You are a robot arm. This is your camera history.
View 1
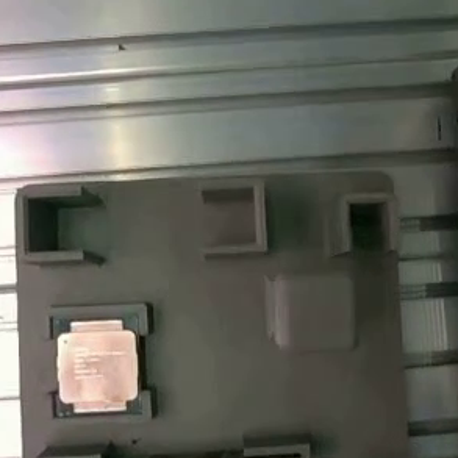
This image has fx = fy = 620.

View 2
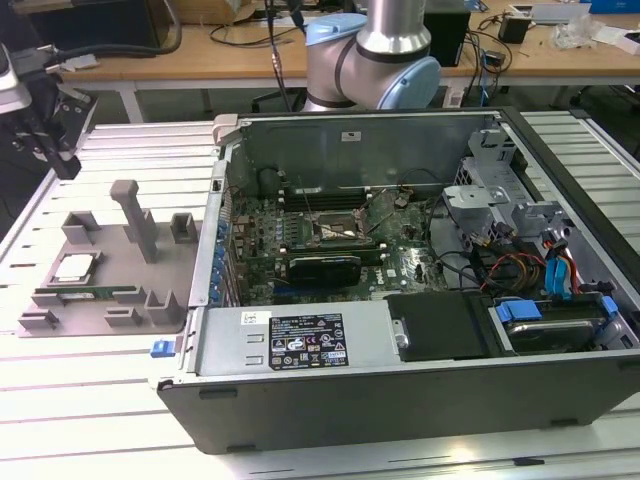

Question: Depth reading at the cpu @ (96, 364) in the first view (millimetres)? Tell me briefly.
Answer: Roughly 334 millimeters from the viewpoint.

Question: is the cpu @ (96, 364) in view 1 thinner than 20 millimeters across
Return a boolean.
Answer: false

